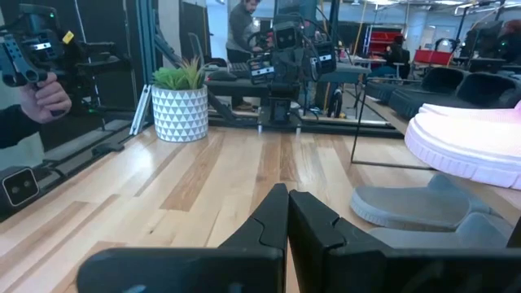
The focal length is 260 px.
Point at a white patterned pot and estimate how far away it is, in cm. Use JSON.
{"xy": [180, 105], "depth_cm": 59.8}
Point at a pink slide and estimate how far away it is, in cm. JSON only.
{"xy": [469, 147], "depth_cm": 19.0}
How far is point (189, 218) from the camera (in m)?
0.374
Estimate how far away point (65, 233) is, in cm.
33.2
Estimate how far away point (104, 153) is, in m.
0.556
